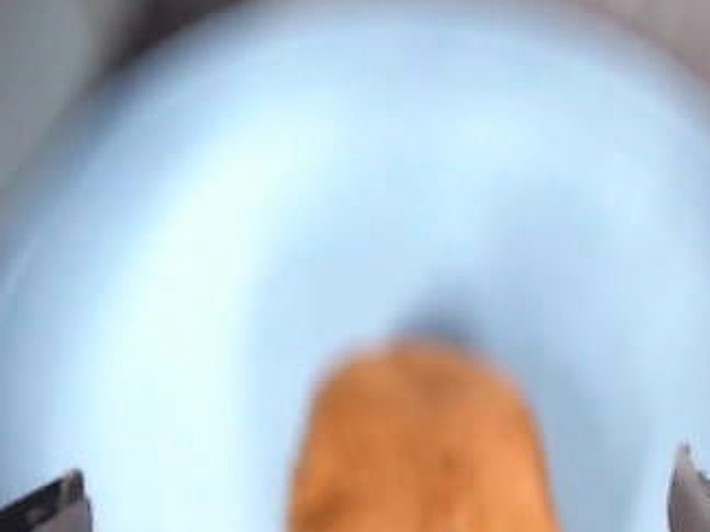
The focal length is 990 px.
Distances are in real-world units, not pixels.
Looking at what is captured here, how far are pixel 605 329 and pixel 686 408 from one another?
2.6 cm

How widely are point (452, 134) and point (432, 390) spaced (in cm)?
7.5

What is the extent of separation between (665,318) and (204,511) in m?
0.117

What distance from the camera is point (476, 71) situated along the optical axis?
230 mm

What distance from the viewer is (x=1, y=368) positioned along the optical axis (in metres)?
0.227

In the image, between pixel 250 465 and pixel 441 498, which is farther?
pixel 250 465

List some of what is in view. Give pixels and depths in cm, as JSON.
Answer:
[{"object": "plate", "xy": [218, 336], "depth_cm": 23.7}]

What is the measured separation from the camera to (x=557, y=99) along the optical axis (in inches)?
8.98

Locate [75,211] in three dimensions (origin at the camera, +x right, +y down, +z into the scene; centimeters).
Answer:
(-6.4, -1.2, 23.0)

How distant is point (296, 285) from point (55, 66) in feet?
0.236

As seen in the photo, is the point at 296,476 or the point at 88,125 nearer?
the point at 296,476

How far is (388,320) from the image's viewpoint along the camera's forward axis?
23.5cm

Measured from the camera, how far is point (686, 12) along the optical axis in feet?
0.795

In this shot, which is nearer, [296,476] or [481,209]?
[296,476]

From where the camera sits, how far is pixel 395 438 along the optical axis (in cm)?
18.0

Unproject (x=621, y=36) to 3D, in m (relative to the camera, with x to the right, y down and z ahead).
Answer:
(0.065, -0.056, 0.243)

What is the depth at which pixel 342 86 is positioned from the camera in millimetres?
234

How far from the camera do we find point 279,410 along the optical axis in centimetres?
23.3
